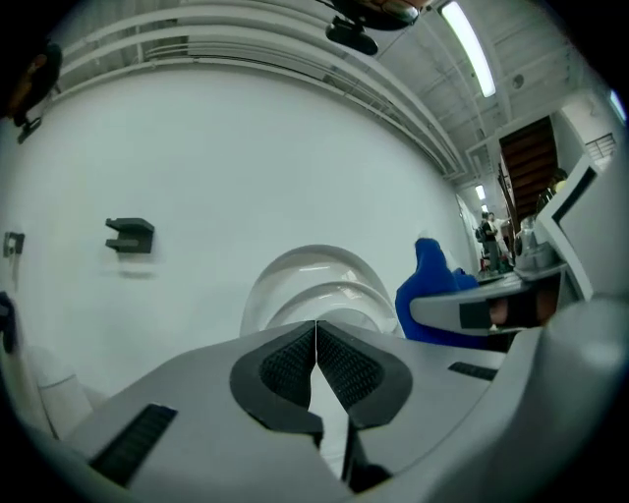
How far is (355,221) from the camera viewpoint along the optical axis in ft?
2.766

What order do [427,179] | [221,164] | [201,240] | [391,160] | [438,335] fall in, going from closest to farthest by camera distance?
[438,335] → [201,240] → [221,164] → [391,160] → [427,179]

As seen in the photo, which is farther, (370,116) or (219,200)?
(370,116)

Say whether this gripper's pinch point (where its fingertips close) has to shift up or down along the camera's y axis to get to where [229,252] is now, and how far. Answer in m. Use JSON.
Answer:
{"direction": "up", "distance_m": 0.043}

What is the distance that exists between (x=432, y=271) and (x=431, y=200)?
213.0cm

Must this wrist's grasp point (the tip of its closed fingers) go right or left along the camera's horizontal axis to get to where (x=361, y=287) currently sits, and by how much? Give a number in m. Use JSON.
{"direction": "right", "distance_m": 0.096}

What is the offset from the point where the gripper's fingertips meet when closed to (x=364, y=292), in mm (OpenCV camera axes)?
(106, 43, 213)

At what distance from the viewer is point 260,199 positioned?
24.18 inches

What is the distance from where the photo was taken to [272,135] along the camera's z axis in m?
0.712

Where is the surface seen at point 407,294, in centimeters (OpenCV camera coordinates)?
(9.6, 4.6, 13.5)

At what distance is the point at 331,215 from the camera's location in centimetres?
77.2

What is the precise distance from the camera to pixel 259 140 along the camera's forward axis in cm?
66.9

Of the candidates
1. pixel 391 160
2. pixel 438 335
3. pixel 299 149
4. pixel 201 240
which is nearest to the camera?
pixel 438 335

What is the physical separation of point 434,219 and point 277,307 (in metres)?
2.006

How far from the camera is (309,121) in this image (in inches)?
34.44

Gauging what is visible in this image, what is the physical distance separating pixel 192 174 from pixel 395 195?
1.395 m

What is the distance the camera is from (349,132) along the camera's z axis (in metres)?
1.065

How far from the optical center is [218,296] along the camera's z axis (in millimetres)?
473

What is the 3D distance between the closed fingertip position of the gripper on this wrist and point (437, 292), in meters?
0.112

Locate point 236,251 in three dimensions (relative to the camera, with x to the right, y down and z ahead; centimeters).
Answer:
(-30.0, 0.7, 53.2)

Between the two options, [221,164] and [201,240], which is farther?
[221,164]

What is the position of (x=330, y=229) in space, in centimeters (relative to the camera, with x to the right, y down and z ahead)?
(8.4, -10.7, 75.0)

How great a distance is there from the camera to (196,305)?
0.430 m

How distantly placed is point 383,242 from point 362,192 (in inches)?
14.44

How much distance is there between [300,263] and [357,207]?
2.228 ft

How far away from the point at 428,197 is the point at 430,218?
0.320m
